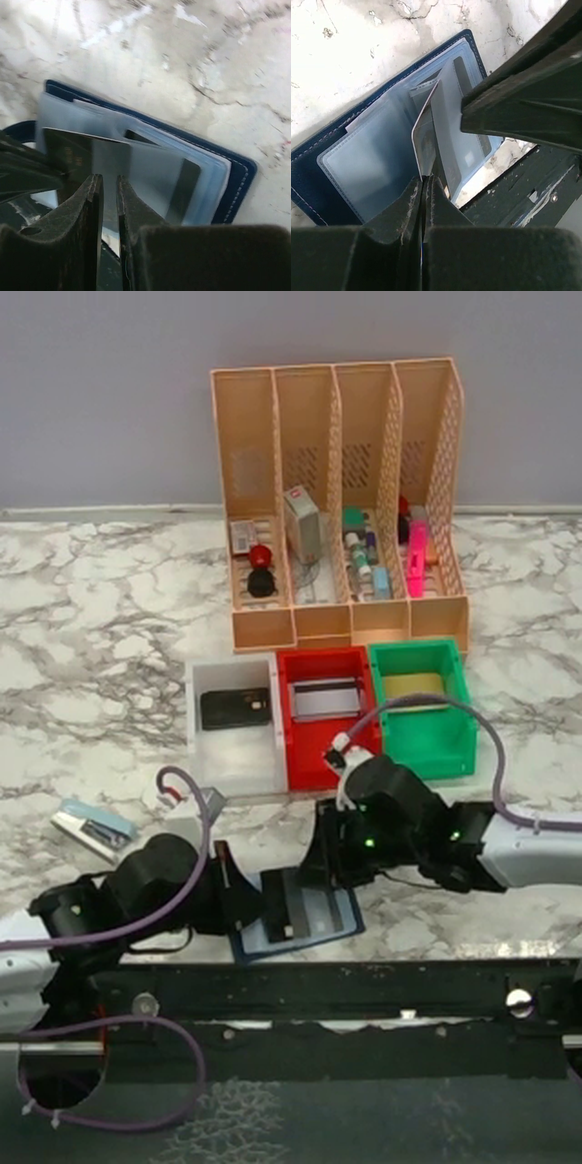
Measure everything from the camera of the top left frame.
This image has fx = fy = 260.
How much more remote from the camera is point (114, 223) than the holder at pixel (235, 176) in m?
0.043 m
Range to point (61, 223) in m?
0.077 m
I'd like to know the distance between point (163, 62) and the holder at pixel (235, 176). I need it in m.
0.074 m
